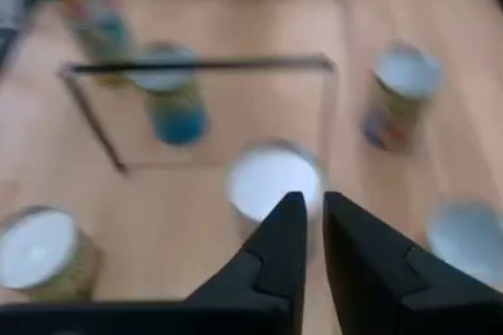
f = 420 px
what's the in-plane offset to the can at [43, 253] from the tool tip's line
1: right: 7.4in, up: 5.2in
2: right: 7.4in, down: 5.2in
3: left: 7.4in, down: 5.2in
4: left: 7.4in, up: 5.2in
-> 3
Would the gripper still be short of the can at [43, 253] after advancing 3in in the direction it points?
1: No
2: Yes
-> 2
